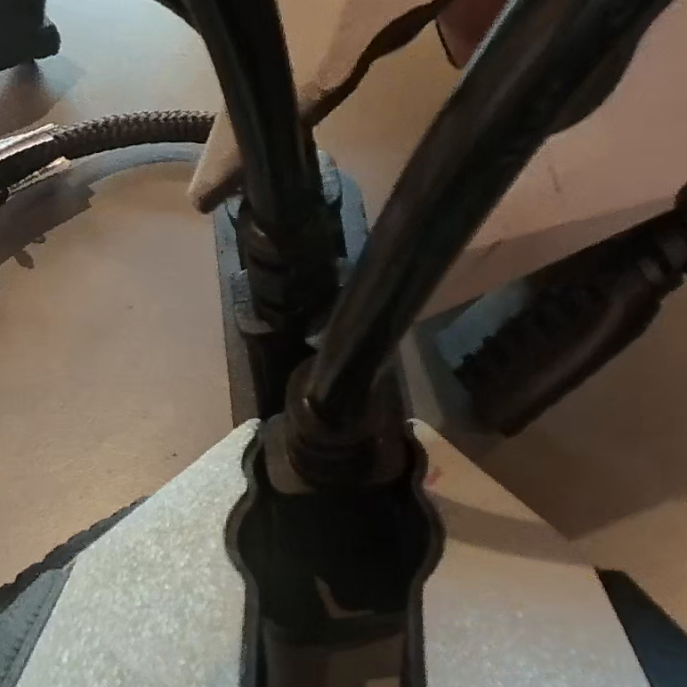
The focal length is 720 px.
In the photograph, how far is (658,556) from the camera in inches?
6.57

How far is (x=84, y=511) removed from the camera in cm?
17.0

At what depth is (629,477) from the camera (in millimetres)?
179

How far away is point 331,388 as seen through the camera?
0.094 metres

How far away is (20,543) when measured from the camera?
0.165m

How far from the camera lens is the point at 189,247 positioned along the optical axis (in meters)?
0.219

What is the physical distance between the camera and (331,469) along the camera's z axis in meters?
0.109
